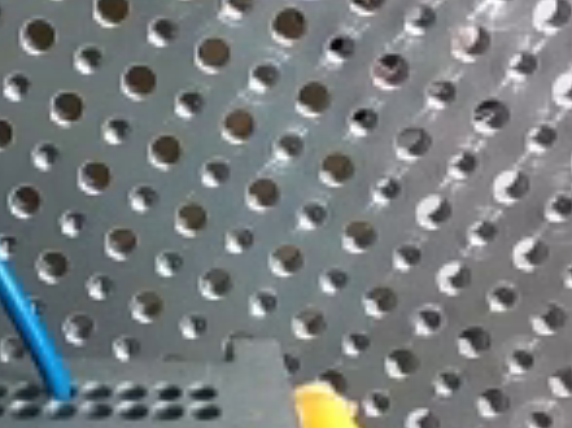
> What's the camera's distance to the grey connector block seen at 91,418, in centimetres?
11.6
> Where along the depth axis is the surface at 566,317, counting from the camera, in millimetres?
334
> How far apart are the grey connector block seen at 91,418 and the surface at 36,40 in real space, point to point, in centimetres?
19.9
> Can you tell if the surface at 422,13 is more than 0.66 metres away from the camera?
no
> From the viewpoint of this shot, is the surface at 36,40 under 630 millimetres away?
yes
